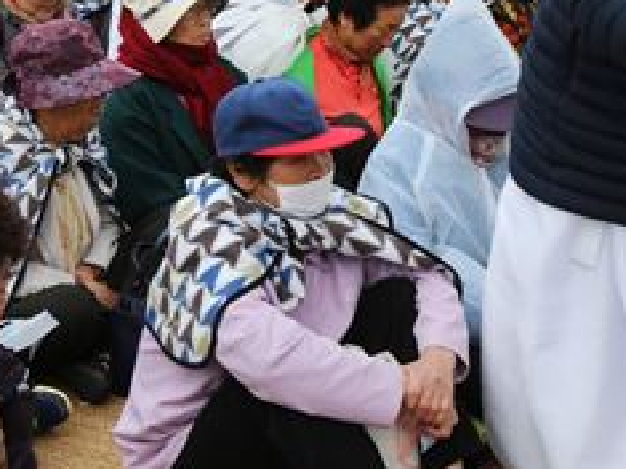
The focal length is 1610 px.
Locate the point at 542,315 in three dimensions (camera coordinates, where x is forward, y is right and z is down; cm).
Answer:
(321, 46, 16)

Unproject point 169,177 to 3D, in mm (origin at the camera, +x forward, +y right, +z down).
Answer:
(4201, -367, -149)

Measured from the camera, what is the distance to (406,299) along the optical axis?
3345 mm

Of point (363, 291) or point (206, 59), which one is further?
point (206, 59)

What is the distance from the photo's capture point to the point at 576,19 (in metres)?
2.65

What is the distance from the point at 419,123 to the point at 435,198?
19 cm

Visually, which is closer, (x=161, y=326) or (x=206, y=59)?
(x=161, y=326)

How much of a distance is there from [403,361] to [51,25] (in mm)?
1387

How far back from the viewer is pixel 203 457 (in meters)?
3.28

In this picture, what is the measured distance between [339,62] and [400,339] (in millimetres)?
1489

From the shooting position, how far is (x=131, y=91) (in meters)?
4.24

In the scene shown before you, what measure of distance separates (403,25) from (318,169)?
5.81 ft

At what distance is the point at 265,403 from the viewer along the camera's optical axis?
321 cm

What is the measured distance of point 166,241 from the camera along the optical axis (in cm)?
359

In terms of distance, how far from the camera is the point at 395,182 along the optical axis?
388 cm

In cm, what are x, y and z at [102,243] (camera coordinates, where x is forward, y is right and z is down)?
(423, -54, 2)

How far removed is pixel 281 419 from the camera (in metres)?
3.16

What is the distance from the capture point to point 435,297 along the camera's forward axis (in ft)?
11.1

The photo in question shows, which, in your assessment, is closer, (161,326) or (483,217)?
(161,326)

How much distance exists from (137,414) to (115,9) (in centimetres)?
191

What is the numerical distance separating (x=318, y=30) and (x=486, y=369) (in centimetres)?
164
